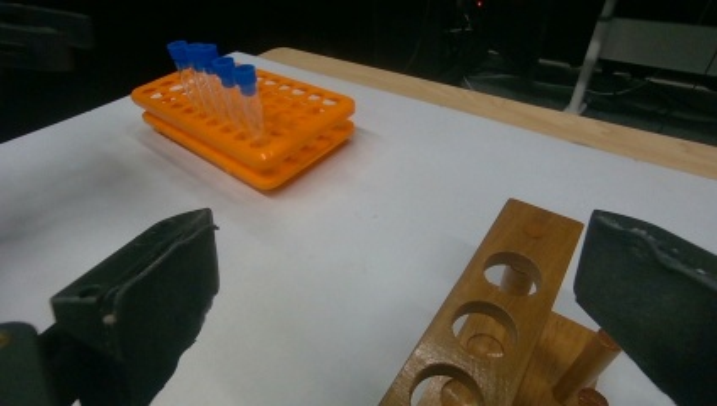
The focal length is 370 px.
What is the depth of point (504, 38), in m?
1.757
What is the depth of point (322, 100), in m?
0.363
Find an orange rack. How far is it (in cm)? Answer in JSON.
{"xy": [306, 112], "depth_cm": 34.9}
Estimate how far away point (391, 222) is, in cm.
29.7
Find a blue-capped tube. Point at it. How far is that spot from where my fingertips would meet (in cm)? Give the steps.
Where the fingertips would meet: at (386, 230), depth: about 11.2 cm
Blue-capped tube: at (246, 71), depth: about 26.7 cm
Forward = object depth - fingertip depth = 26.7 - 11.2 = 15.5 cm
Right of the fingertips: about -9.0 cm
Down from the fingertips: about -10.4 cm
Total distance = sqrt(forward^2 + right^2 + down^2) = sqrt(15.5^2 + (-9.0)^2 + (-10.4)^2) = 20.7 cm
